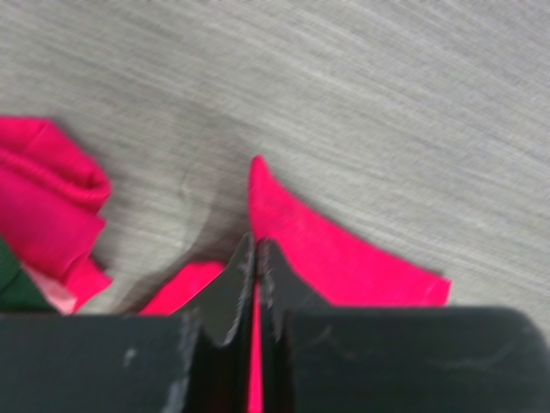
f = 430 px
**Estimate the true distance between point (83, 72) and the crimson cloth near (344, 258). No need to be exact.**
16 cm

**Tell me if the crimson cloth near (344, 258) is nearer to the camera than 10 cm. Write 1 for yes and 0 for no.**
0

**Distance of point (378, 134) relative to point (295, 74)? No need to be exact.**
6 cm

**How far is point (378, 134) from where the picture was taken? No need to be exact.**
23 cm

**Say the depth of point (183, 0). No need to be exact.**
18 cm

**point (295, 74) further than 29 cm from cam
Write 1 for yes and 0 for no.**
0

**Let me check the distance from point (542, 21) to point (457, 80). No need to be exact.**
6 cm

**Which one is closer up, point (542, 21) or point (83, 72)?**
point (83, 72)

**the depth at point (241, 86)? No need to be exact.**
20 cm

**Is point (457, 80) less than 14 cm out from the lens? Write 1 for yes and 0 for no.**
0

